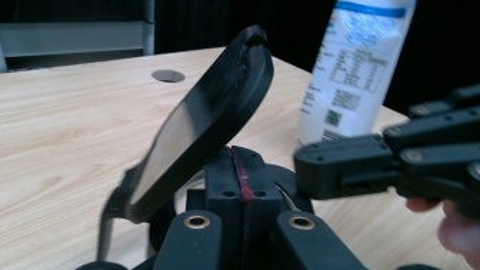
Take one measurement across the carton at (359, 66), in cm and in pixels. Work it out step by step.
True size ≈ 6.4 cm
Opposite edges: (319, 53), (391, 77)
Size in pixels = sqrt((391 - 319)^2 + (77 - 53)^2) = 76 px
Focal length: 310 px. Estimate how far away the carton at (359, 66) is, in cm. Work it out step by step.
Depth = focal length * true size / size in pixels = 310 * 6.4 / 76 = 26.1 cm
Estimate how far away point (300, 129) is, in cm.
31.3
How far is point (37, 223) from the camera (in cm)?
21.9
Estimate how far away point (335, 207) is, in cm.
27.3
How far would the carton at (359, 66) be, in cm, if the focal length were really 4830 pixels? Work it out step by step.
Depth = focal length * true size / size in pixels = 4830 * 6.4 / 76 = 406.7 cm
